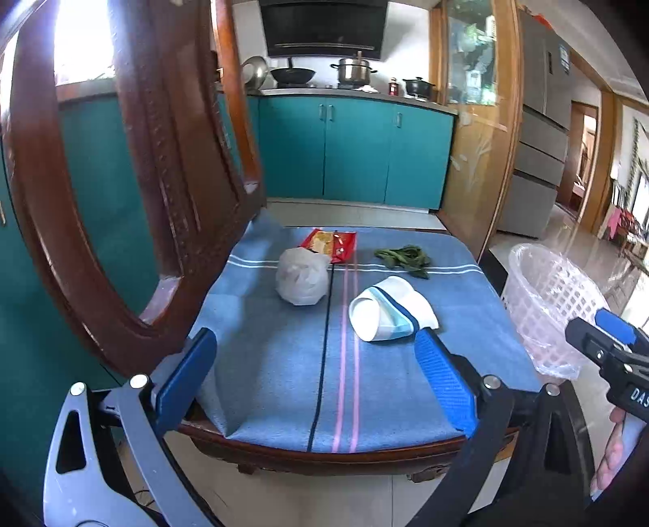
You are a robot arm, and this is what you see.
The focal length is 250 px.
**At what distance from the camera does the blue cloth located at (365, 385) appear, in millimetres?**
around 217 mm

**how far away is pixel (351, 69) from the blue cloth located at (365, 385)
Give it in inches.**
around 70.4 in

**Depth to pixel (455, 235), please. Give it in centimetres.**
around 137.8 cm

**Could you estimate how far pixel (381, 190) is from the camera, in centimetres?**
around 159.0 cm

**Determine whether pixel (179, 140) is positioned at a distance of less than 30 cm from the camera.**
yes

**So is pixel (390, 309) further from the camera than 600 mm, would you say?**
no

